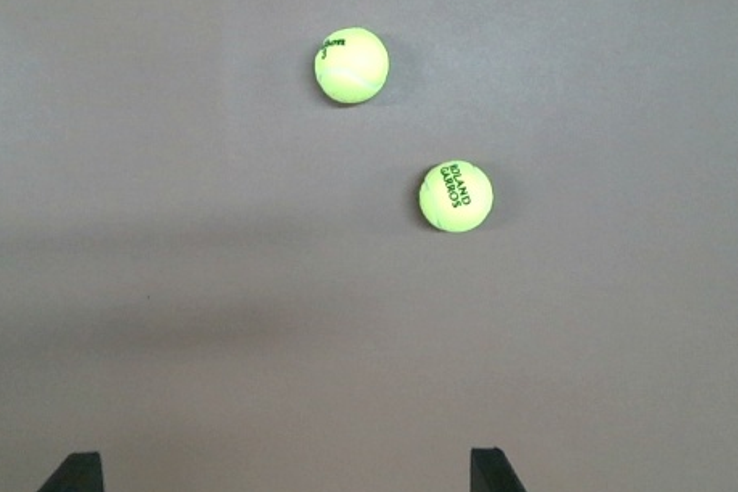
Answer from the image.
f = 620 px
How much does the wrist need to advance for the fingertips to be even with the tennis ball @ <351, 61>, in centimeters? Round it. 41 cm along the approach axis.
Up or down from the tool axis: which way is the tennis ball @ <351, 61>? Move up.
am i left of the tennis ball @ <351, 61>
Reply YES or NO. YES
